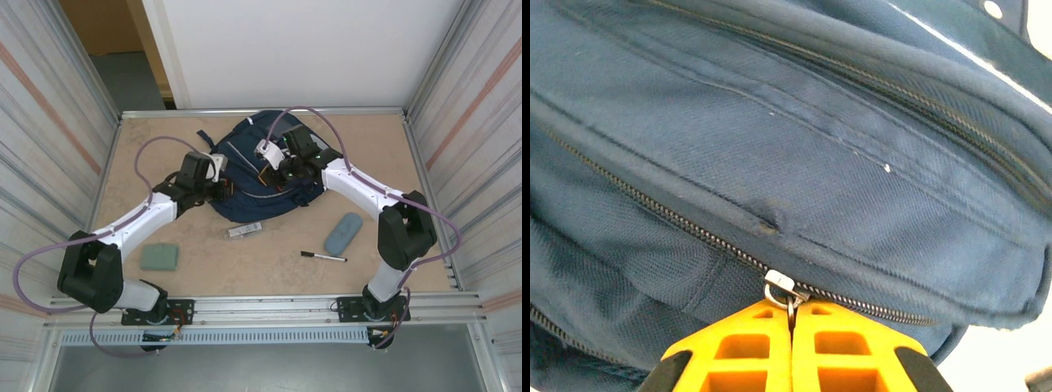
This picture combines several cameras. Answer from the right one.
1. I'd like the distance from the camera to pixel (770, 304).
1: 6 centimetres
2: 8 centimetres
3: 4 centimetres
2: 8 centimetres
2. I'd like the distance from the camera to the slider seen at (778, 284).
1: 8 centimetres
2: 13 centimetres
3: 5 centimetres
1: 8 centimetres
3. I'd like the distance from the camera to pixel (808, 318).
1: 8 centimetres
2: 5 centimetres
1: 8 centimetres
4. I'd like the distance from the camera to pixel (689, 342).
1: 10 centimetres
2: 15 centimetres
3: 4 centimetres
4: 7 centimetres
4: 7 centimetres
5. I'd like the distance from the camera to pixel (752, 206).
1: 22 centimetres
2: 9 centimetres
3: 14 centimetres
2: 9 centimetres
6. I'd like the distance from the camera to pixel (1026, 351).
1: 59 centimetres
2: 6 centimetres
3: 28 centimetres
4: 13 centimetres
3: 28 centimetres
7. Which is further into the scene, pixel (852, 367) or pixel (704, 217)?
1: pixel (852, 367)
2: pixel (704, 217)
2: pixel (704, 217)
